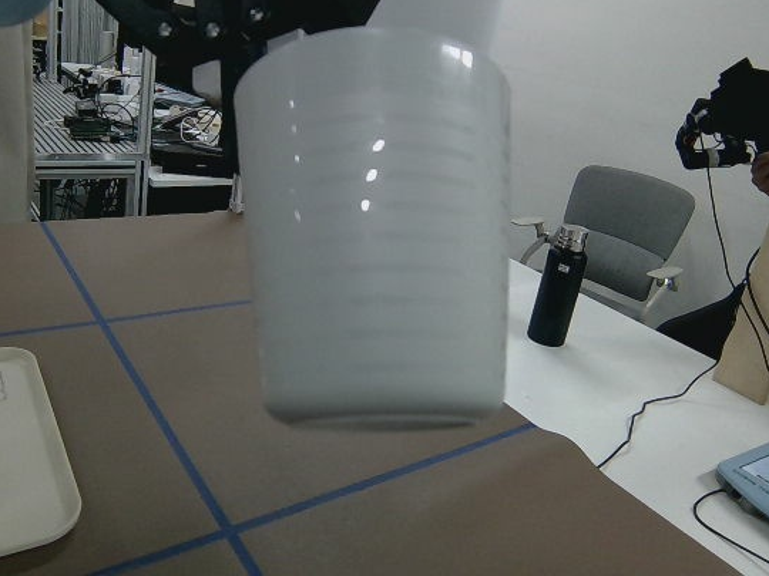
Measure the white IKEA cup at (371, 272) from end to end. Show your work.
True span ≈ 8.9 cm
Opposite edges: (371, 29), (371, 425)
Span in the image = 425 - 29 = 396 px
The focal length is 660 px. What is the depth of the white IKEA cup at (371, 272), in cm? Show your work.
Distance = focal length × true span / span in the image = 660 × 8.9 / 396 = 14.8 cm
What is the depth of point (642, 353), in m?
1.270
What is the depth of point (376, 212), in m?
0.145
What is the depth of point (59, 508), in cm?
55.8
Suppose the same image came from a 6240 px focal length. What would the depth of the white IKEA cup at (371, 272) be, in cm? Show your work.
Distance = focal length × true span / span in the image = 6240 × 8.9 / 396 = 140.2 cm
